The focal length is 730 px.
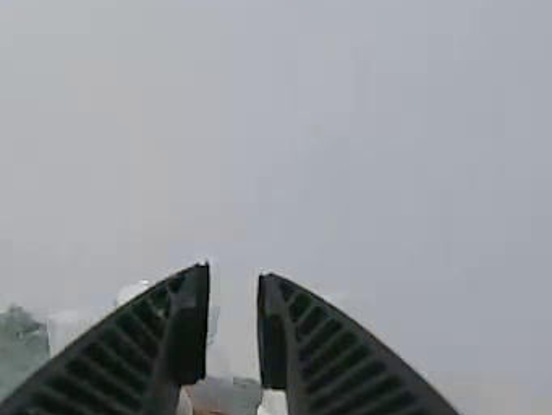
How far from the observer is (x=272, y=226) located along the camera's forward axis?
0.523 meters

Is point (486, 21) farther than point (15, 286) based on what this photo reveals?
No

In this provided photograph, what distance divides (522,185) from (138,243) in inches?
11.22

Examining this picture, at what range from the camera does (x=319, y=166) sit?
50.1 centimetres

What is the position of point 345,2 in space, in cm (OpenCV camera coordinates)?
(4.6, -13.5, 47.2)

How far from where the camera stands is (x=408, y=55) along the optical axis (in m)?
0.465

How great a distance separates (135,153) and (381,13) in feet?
0.692

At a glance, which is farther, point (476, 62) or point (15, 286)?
point (15, 286)

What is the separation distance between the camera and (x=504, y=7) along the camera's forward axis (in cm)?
43.8

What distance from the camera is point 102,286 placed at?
0.588 meters

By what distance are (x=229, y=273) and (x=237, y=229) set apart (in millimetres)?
34

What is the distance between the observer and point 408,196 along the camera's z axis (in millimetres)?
484

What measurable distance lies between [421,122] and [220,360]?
0.235 m

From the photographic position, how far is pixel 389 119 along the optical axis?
478 millimetres

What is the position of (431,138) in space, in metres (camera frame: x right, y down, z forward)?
(0.101, -0.045, 0.471)

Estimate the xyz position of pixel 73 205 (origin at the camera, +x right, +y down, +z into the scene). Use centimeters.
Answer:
(-15.9, -0.2, 57.8)

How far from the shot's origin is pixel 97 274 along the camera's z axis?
0.587 meters

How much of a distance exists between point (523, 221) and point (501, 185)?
1.02 inches

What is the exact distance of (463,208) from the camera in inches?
18.57

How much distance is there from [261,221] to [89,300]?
0.548 feet
